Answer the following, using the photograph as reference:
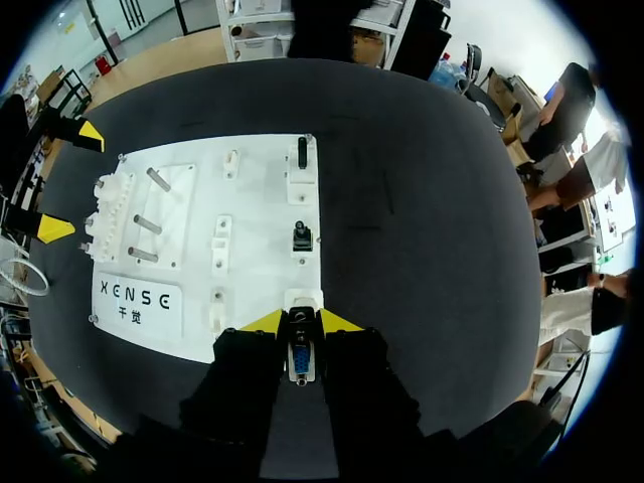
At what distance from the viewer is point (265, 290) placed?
0.609 feet

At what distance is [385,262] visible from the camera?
0.21 metres

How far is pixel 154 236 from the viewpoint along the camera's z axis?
0.605 feet

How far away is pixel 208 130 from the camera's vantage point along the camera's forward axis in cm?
23.8

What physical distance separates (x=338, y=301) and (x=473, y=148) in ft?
1.15

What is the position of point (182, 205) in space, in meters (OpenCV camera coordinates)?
(-0.136, -0.031, 0.197)

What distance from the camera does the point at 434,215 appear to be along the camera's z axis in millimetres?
225

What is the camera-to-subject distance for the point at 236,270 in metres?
0.19

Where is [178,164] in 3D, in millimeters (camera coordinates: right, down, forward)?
(-162, -87, 216)

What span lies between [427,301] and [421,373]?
8.4cm

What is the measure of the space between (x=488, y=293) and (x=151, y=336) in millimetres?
410

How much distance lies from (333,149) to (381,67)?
4.911 feet

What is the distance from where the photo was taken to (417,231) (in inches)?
8.57

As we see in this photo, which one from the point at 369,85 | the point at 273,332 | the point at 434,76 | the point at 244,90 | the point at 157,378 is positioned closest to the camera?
the point at 273,332

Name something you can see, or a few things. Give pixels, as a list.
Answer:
- multi-pin plug (300,358)

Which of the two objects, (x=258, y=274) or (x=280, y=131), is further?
(x=280, y=131)

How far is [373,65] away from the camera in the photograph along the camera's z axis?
110.5cm

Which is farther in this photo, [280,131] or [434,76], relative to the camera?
[434,76]
